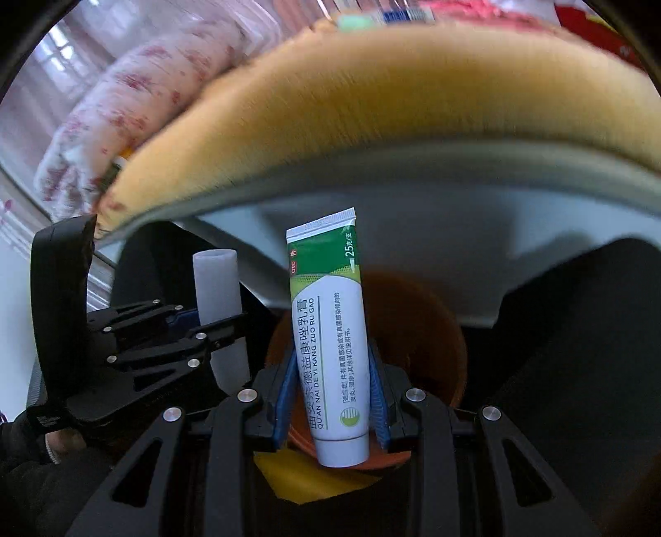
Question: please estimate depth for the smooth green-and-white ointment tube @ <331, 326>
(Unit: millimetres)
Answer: Approx. 100 mm.

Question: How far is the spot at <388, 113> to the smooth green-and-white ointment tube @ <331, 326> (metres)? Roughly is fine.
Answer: Approx. 0.11 m.

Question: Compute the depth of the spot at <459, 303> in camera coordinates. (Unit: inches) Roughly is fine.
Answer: Approx. 13 in.

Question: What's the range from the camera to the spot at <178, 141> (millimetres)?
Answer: Approx. 166 mm.

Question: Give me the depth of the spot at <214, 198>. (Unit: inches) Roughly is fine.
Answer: Approx. 8 in.

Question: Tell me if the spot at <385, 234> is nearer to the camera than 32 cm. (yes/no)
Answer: Yes.

